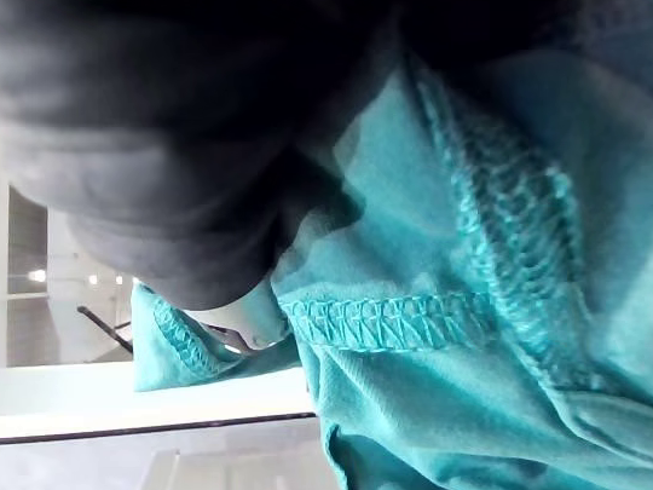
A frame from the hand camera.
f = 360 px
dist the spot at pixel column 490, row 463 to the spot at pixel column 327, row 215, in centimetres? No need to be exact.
Estimated: 7 cm.
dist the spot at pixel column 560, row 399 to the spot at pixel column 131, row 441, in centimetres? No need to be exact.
Estimated: 55 cm.
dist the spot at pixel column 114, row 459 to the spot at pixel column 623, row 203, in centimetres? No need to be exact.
Estimated: 58 cm.
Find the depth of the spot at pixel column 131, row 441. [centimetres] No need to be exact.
The camera is 46 cm from the spot at pixel column 131, row 441.
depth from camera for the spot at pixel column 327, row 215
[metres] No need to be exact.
I'd estimate 0.07 m.
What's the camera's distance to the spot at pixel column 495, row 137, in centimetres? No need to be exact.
6 cm.
